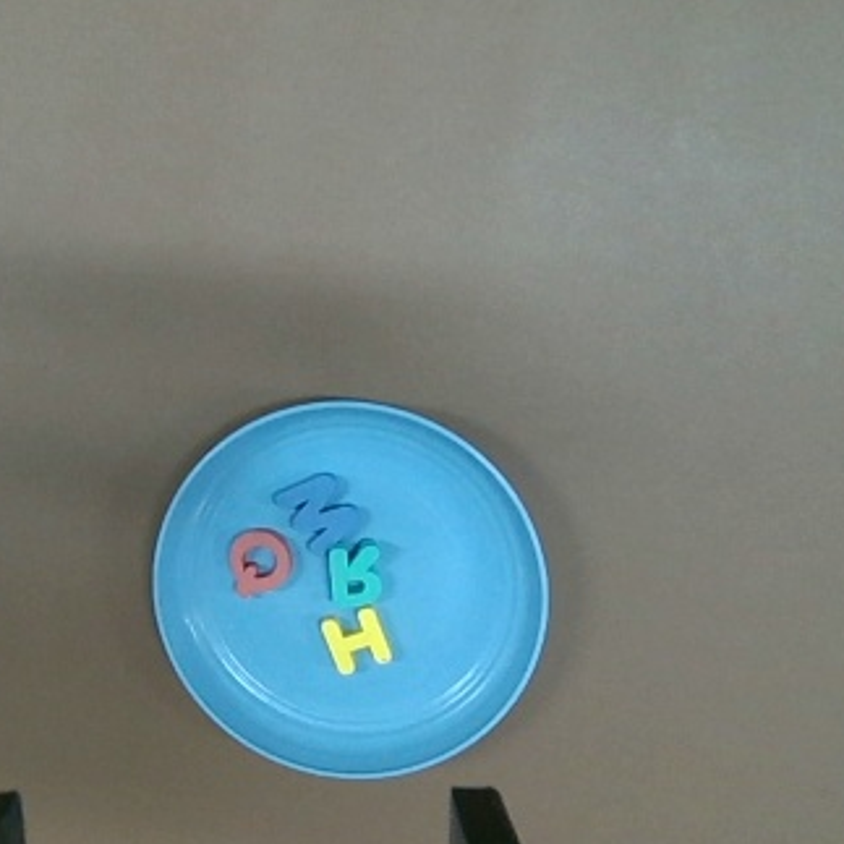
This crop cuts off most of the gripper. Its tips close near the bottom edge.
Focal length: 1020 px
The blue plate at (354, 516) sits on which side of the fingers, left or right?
Right

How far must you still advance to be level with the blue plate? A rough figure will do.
35 centimetres

